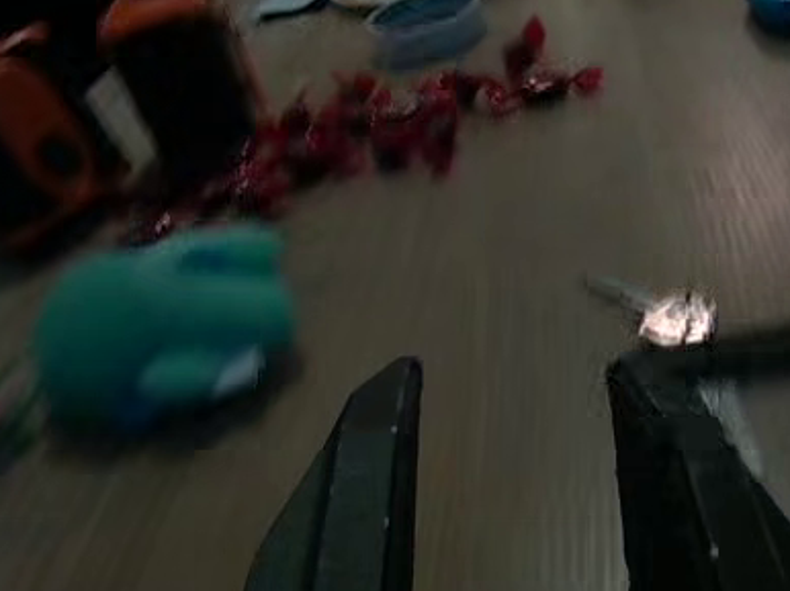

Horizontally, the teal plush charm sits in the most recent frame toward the left.
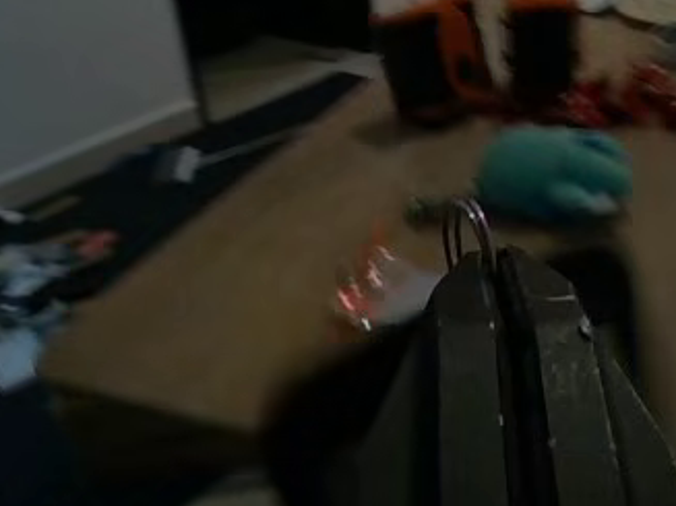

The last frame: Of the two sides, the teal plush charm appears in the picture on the right.
